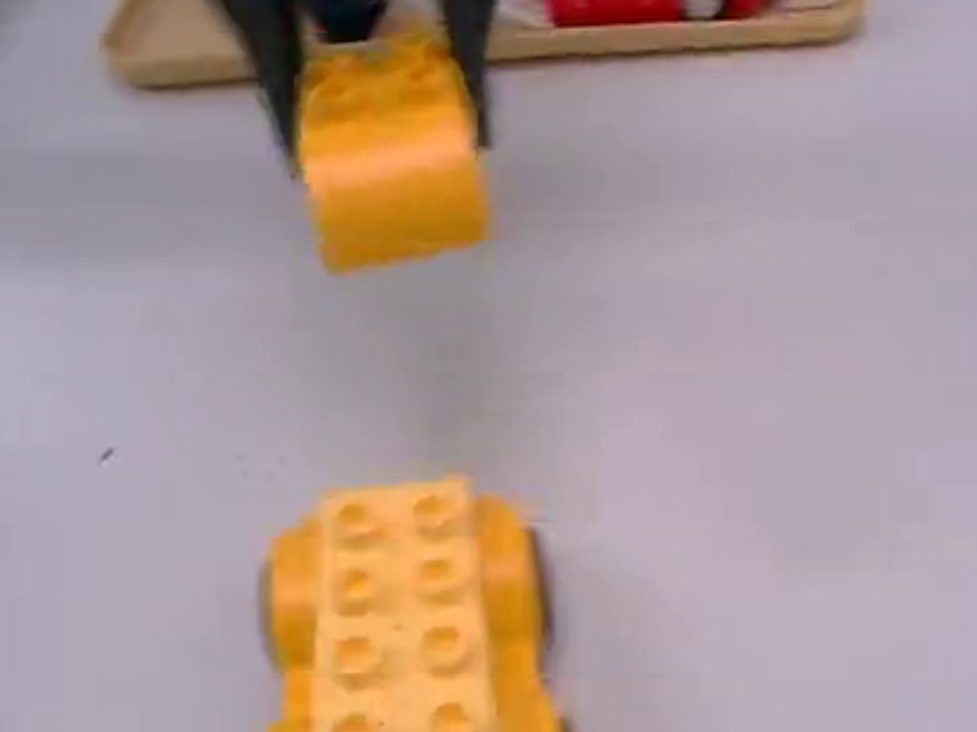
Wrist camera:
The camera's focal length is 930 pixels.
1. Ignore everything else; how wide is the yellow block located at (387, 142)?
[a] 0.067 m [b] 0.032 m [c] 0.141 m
b
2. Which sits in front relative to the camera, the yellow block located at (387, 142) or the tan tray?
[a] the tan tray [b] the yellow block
b
